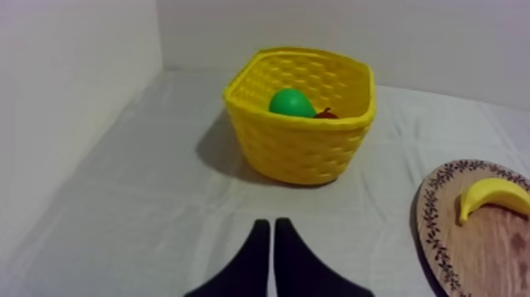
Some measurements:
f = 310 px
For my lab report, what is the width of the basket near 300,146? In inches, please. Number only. 6.7
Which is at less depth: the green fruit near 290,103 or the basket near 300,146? basket
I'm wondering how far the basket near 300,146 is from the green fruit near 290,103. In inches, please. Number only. 4.2
